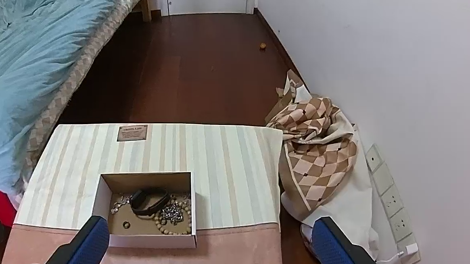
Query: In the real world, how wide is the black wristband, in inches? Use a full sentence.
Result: Edge to edge, the black wristband spans 2.9 inches.
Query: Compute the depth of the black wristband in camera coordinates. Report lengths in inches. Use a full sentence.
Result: The camera is separated from the black wristband by 17.9 inches.
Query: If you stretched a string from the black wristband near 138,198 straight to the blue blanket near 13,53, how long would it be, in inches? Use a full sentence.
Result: Between the black wristband near 138,198 and the blue blanket near 13,53, the distance is 31.9 inches.
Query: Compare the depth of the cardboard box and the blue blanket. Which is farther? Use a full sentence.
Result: For the cardboard box versus the blue blanket, the deeper object is the blue blanket.
